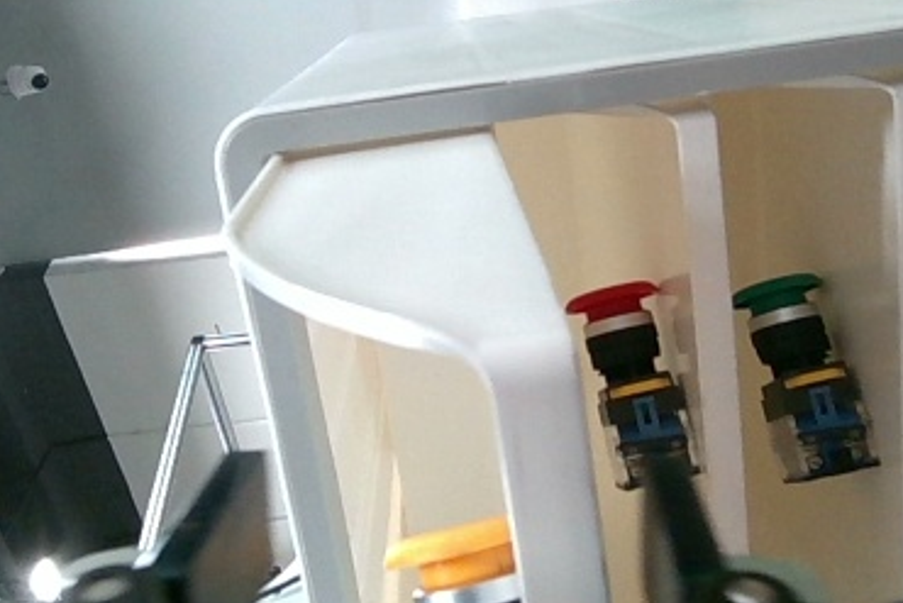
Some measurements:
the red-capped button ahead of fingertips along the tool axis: 21 centimeters
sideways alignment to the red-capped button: right by 6 centimeters
